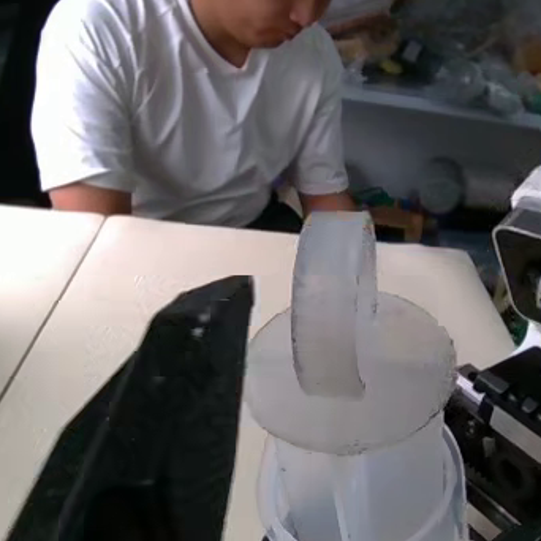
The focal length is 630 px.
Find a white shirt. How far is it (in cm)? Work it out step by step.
Location: (201, 76)
Edges: (37, 73), (340, 101)
Size in the image = √((340 - 37)² + (101 - 73)²) = 304 px
Real size ≈ 44.6 cm
Depth = focal length × real size / size in the image = 630 × 44.6 / 304 = 92.4 cm
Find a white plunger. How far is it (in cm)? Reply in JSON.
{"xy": [332, 307], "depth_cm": 9.3}
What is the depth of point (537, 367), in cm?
18.4
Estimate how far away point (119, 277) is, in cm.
53.9
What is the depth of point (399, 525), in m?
0.111
